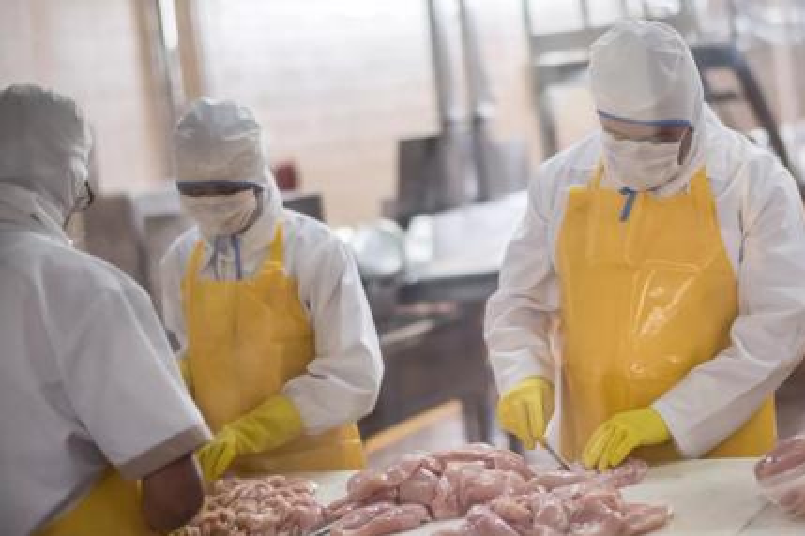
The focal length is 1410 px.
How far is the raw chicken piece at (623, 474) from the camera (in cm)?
213.9
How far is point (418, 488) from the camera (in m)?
2.170
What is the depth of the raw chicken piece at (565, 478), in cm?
215.0
